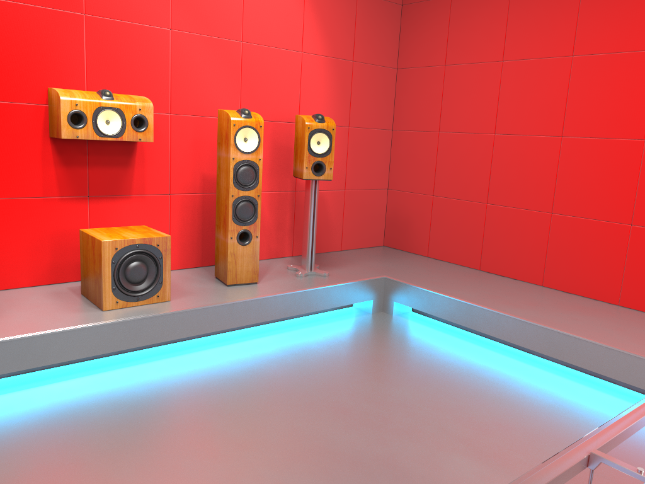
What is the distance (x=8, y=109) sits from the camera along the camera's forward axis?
114 inches

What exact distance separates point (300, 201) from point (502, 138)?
5.02ft

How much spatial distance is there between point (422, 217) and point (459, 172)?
1.66 ft

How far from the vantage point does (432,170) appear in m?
4.44

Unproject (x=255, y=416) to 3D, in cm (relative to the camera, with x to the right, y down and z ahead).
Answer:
(-28, 73, 234)

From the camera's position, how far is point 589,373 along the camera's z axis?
117 inches

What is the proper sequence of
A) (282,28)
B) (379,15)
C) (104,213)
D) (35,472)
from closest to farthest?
(35,472) < (104,213) < (282,28) < (379,15)

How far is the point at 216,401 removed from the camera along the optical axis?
2.46m

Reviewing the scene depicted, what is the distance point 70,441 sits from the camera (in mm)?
2083

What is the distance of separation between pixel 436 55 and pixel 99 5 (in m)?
2.45

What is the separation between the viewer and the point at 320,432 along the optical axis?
2.24m

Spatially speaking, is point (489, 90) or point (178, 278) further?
point (489, 90)

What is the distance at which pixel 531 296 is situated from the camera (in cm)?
352

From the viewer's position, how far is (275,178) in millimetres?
4054

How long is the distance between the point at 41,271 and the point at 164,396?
4.01 ft

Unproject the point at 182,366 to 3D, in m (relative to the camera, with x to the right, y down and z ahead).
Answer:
(-0.70, 0.62, 2.79)

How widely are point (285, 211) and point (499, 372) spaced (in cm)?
195

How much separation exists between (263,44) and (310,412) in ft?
8.27

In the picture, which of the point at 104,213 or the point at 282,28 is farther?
the point at 282,28

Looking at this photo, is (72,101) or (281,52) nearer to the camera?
(72,101)

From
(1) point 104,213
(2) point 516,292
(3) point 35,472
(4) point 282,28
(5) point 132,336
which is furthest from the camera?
(4) point 282,28

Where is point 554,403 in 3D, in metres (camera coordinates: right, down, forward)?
(1.09, 0.76, 2.62)

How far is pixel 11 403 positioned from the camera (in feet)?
7.68
